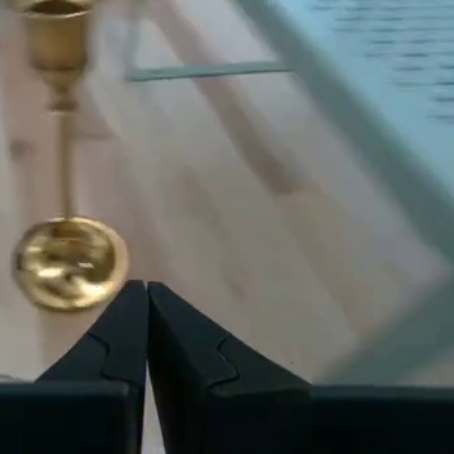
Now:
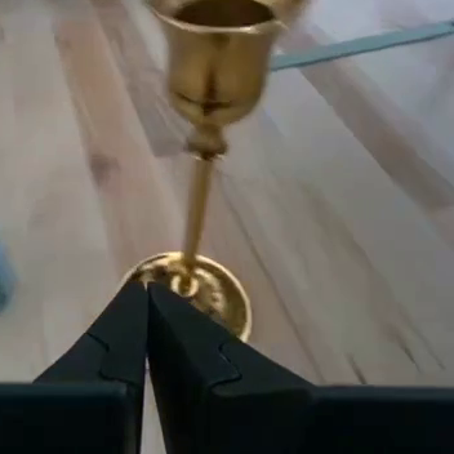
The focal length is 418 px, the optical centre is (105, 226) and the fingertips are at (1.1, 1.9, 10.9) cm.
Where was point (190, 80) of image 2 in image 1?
[44, 55]
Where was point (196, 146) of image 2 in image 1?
[56, 104]
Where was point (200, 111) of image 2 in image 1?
[53, 76]
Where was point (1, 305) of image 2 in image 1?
out of view
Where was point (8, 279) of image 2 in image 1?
out of view
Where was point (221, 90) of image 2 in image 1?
[60, 59]
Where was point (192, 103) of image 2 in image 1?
[49, 71]
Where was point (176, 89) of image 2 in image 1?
[37, 63]
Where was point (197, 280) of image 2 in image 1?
[81, 234]
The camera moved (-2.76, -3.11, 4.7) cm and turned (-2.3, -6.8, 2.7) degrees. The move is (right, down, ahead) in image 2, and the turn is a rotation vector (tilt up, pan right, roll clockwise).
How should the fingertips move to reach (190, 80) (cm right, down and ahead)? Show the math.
In image 1: (44, 55)
Lens distortion: small
With the camera's turn undone = (44, 55) rotated by (2.3, 6.8, -2.7) degrees = (85, 39)
Shift in x = 85 − 190 = -105 px
Pixels from centre = 85 − 105 = -20 px
Depth = (focal length × move right − pixels from centre × move ahead) ÷ shift = (418 × (-2.76) − (-20) × 4.7) ÷ (-105) = (-1153.68 − (-94)) ÷ (-105) = -1059.68 ÷ (-105) = 10.1 cm
Right of the camera = (x − centre x) × depth ÷ focal length = (190 − 105) × 10.1 ÷ 418 = 2.1 cm
Down from the camera = (y − centre y) × depth ÷ focal length = (80 − 226) × 10.1 ÷ 418 = -3.5 cm
From the fingertips = (right, down, depth) − fingertips = (2.1, -3.5, 10.1) − (1.1, 1.9, 10.9) = (1.0, -5.4, -0.8) cm
Between the fingers? no
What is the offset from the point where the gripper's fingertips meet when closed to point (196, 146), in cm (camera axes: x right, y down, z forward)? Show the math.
In image 1: (56, 104)
Lens distortion: small
With the camera's turn undone = (56, 104) rotated by (2.3, 6.8, -2.7) degrees = (99, 88)
Shift in x = 99 − 196 = -97 px
Pixels from centre = 99 − 105 = -6 px
Depth = (focal length × move right − pixels from centre × move ahead) ÷ shift = (418 × (-2.76) − (-6) × 4.7) ÷ (-97) = (-1153.68 − (-28.2)) ÷ (-97) = -1125.48 ÷ (-97) = 11.6 cm
Right of the camera = (x − centre x) × depth ÷ focal length = (196 − 105) × 11.6 ÷ 418 = 2.5 cm
Down from the camera = (y − centre y) × depth ÷ focal length = (146 − 226) × 11.6 ÷ 418 = -2.2 cm
From the fingertips = (right, down, depth) − fingertips = (2.5, -2.2, 11.6) − (1.1, 1.9, 10.9) = (1.4, -4.1, 0.7) cm
Between the fingers? no
